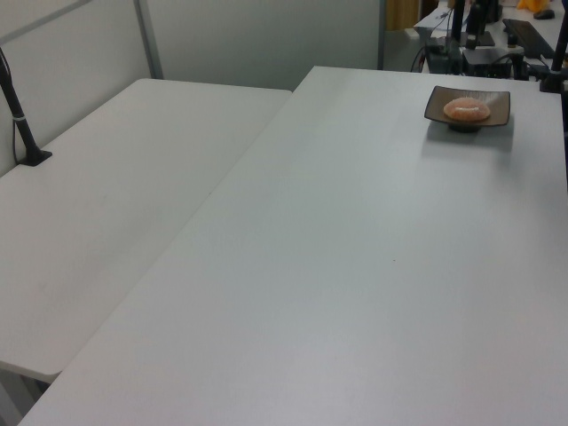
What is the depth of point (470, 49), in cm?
123.4
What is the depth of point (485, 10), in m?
1.192
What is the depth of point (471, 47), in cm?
122.4
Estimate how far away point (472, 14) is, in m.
1.167
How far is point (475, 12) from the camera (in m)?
1.163
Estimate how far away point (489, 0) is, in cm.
120.9
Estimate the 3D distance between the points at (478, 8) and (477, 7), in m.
0.004
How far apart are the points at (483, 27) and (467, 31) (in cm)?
12.3
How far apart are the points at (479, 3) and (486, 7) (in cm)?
2.3
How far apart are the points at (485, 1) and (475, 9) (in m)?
0.037
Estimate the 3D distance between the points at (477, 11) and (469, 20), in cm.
2.4
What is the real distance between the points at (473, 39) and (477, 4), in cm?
7.3
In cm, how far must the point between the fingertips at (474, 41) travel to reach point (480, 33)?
4.4
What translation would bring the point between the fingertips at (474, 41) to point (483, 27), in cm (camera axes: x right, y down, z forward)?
2.6, -3.8, 1.4
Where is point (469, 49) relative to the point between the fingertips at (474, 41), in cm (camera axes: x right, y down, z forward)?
-2.2, 2.9, -3.3
